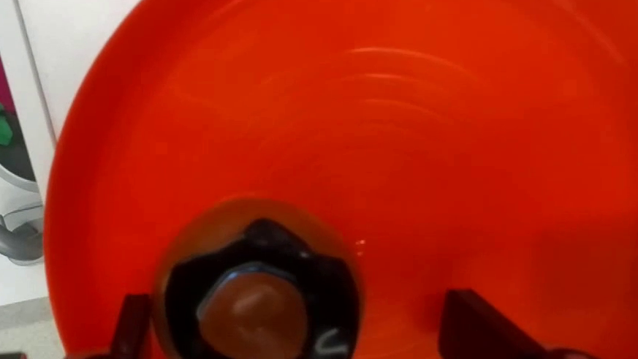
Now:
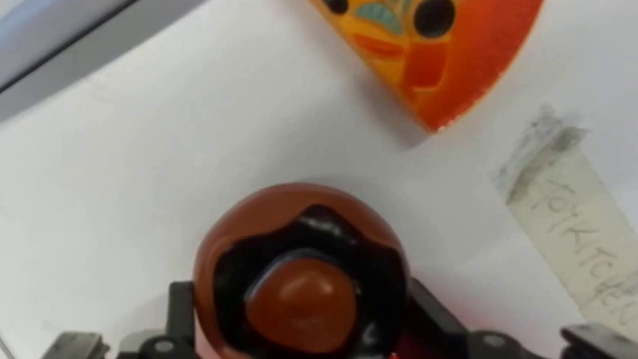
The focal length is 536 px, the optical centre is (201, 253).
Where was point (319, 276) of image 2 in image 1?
moved
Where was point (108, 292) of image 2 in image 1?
out of view
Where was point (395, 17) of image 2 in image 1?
out of view
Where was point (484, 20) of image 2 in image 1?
out of view
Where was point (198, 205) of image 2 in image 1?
out of view
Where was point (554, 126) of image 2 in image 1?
out of view
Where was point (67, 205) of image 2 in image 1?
out of view
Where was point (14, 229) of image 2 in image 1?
out of view
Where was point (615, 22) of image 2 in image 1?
out of view
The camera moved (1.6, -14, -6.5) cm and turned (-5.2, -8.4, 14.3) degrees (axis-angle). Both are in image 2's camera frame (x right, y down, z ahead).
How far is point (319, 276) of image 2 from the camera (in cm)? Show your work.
Match in image 1: it moved, so can't triangulate
Estimated depth: about 14.4 cm
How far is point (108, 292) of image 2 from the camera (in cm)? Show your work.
Match in image 1: out of view, so can't triangulate
Estimated depth: about 20.5 cm
